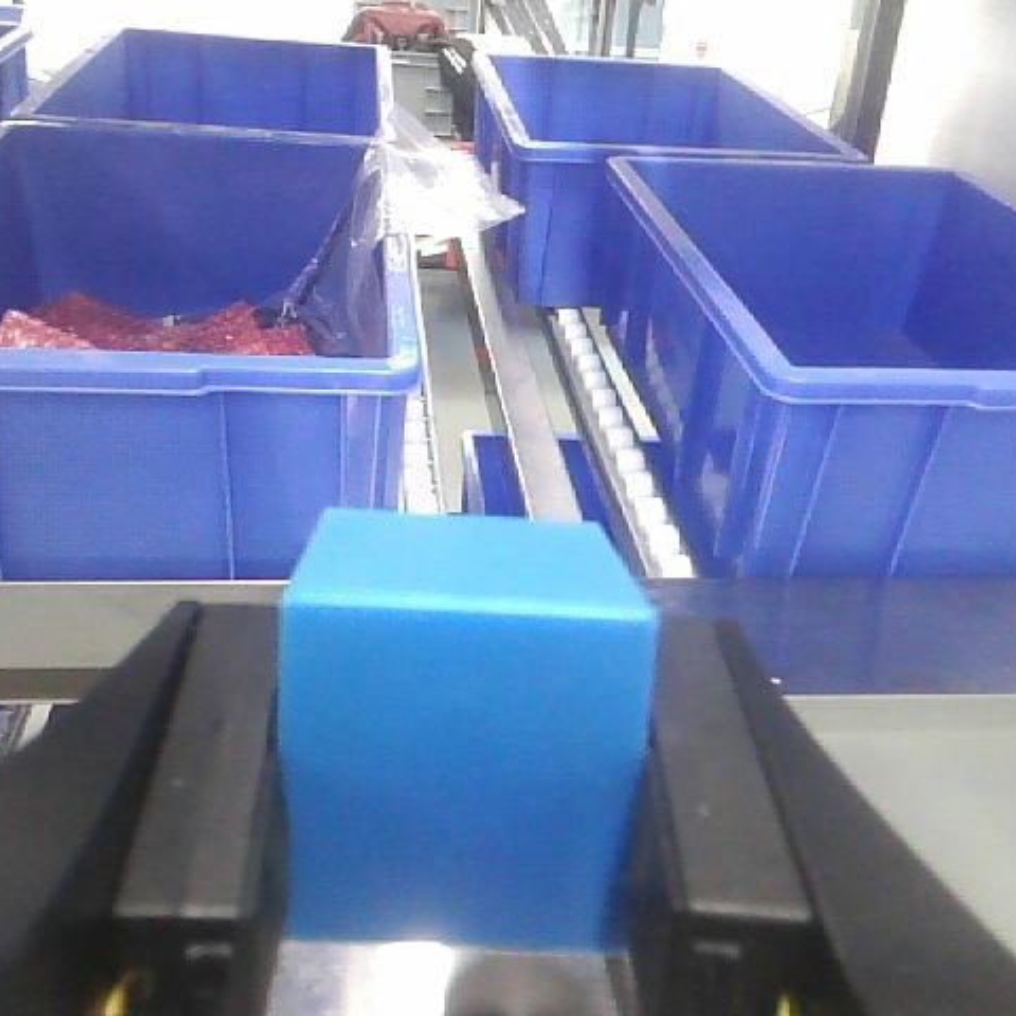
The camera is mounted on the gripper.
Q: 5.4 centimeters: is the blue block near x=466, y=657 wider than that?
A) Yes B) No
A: B
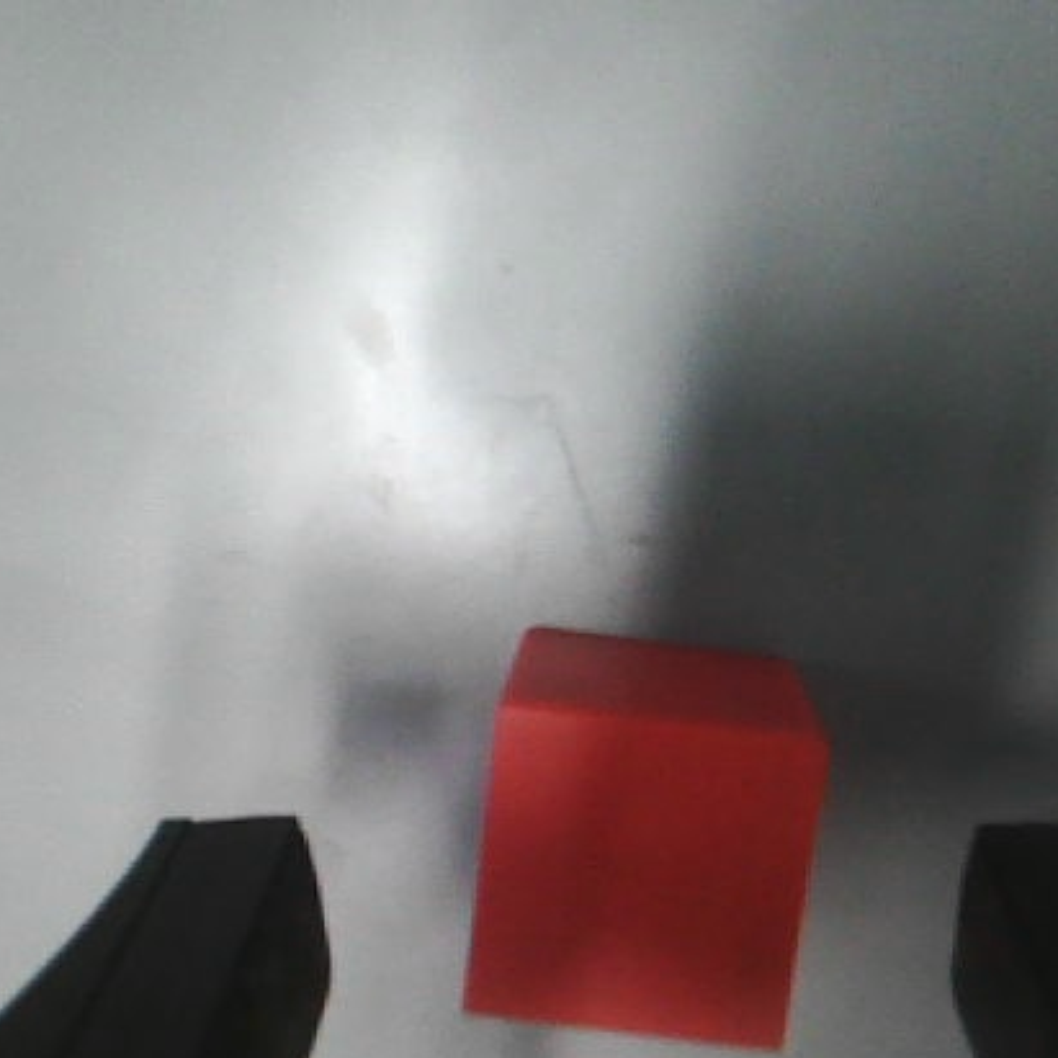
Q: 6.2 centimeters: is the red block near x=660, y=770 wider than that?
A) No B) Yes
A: A
